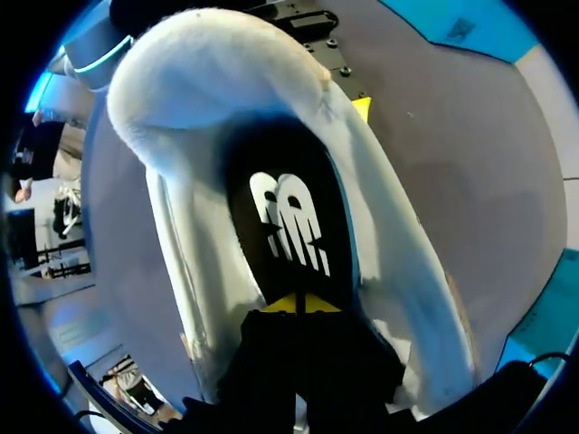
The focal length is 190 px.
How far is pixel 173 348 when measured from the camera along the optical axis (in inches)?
6.22

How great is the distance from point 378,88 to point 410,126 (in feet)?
0.136

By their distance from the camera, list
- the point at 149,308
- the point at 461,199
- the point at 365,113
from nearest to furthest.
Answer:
the point at 365,113 → the point at 461,199 → the point at 149,308

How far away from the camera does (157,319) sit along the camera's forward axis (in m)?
0.157

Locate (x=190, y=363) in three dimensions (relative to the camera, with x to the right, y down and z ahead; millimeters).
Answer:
(-137, 173, 156)

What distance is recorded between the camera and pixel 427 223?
122mm

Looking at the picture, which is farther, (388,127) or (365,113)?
(388,127)

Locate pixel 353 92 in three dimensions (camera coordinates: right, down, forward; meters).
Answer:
(0.024, -0.062, 0.073)

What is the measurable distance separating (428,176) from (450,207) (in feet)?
0.106

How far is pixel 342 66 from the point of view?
7.1 cm

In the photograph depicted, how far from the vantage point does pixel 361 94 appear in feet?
0.241

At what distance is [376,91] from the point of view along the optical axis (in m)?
0.120

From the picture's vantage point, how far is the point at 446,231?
0.393ft

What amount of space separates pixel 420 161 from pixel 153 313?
0.313m

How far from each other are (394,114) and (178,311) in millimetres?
270

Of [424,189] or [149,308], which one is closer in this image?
[424,189]

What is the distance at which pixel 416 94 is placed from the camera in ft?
0.377
